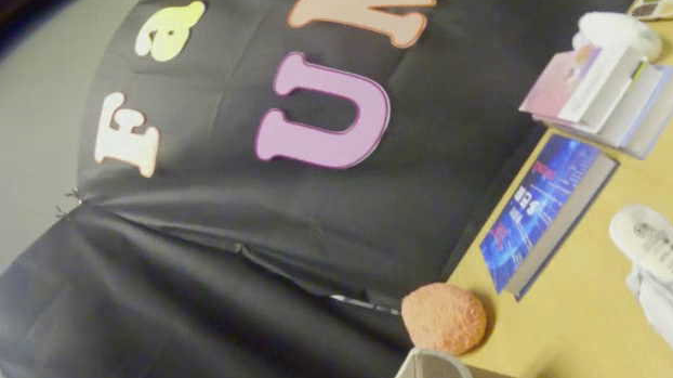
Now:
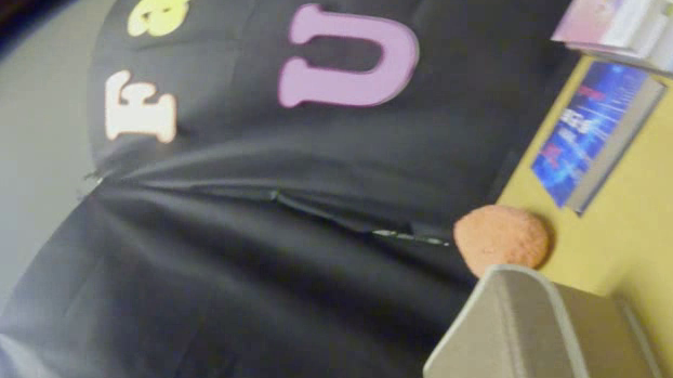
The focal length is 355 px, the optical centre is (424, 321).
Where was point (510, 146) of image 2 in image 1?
[469, 219]
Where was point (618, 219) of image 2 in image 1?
[551, 304]
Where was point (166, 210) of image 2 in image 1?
[135, 246]
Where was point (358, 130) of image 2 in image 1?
[325, 190]
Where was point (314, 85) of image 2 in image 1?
[288, 140]
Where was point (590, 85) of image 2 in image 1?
[545, 161]
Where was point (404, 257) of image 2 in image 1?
[356, 324]
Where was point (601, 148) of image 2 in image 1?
[543, 233]
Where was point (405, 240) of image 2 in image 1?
[359, 308]
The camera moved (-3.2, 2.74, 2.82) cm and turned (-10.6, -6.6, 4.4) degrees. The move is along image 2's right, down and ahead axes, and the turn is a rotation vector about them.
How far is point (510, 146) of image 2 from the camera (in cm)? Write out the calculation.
Same point in image 1: (469, 219)
Lens distortion: too large to triangulate
Depth ≈ 73.6 cm
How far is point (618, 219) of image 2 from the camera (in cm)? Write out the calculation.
Same point in image 1: (551, 304)
Lens distortion: too large to triangulate
Depth ≈ 37.6 cm
